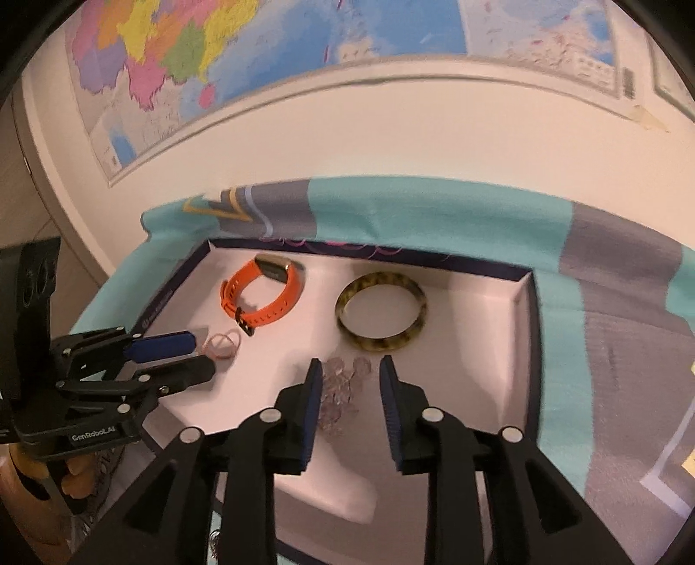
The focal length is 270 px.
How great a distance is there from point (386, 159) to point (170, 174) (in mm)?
362

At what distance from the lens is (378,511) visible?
10.2 centimetres

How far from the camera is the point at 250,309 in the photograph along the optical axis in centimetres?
21.0

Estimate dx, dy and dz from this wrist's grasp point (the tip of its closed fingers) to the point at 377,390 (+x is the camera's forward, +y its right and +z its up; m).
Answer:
(0.018, 0.015, -0.015)

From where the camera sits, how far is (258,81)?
0.189m

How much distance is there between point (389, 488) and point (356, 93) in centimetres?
28.3

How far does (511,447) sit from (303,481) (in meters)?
0.109

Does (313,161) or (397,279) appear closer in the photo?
(397,279)

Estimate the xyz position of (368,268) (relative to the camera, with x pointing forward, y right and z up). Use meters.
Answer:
(0.197, 0.014, 0.024)

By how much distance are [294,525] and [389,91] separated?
30.7cm

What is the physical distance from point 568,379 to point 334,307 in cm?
17.0

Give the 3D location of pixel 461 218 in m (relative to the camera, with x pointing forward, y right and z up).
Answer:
(0.211, 0.099, 0.072)

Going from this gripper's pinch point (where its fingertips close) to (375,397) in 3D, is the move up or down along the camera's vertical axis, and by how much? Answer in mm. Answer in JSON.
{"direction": "down", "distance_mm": 19}

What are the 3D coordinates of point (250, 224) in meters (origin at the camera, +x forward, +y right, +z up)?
(0.325, -0.130, 0.100)

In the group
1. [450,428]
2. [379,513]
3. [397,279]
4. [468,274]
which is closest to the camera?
[450,428]

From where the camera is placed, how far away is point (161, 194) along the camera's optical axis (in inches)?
14.86

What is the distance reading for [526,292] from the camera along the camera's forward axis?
0.475 feet

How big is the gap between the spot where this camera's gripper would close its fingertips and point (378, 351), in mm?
37

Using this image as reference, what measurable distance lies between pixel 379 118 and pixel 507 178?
12.2cm

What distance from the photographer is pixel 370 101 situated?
0.182m

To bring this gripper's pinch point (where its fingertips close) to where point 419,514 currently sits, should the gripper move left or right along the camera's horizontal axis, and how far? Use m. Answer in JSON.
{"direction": "right", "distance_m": 0.033}

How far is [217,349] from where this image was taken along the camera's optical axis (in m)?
0.188

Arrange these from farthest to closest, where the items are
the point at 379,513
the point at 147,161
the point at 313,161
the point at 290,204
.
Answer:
the point at 147,161 > the point at 290,204 > the point at 313,161 > the point at 379,513

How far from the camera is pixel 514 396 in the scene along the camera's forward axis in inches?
4.82

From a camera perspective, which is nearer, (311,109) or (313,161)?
(311,109)

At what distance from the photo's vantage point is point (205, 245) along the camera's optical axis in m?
0.253

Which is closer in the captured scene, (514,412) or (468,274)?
(514,412)
